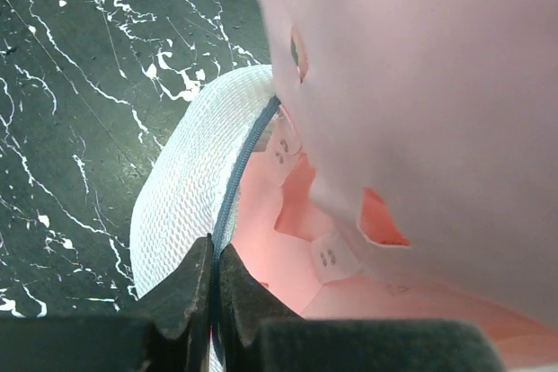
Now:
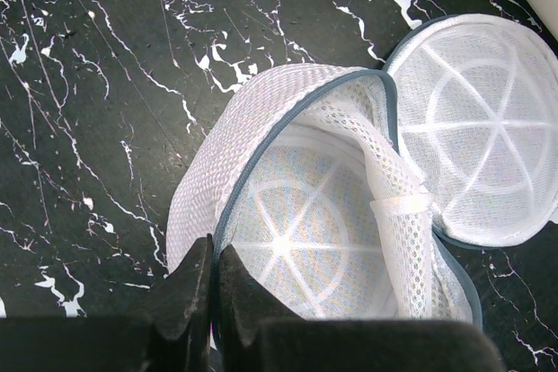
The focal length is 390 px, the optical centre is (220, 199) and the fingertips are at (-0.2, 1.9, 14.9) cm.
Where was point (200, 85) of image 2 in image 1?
[149, 94]
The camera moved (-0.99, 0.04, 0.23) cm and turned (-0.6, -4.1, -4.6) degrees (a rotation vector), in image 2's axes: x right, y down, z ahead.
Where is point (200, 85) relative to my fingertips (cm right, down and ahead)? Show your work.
In image 1: (149, 94)
Lens distortion: small
Corrected for the turn = (149, 94) rotated by (0.6, 4.1, 4.6) degrees = (186, 86)
Disparity in x = 186 - 200 = -14 px
Pixels from centre = 186 - 220 = -34 px
Depth = (focal length · move right - pixels from centre · move ahead) / disparity = (390 · (-0.99) - (-34) · 0.23) / (-14) = (-386.1 - (-7.82)) / (-14) = -378.28 / (-14) = 27.0 cm
Right of the camera = (x - centre x) · depth / focal length = (200 - 220) · 27.0 / 390 = -1.4 cm
Down from the camera = (y - centre y) · depth / focal length = (85 - 199) · 27.0 / 390 = -7.9 cm
From the fingertips = (right, down, depth) - fingertips = (-1.4, -7.9, 27.0) - (-0.2, 1.9, 14.9) = (-1.2, -9.8, 12.1) cm
Between the fingers? no
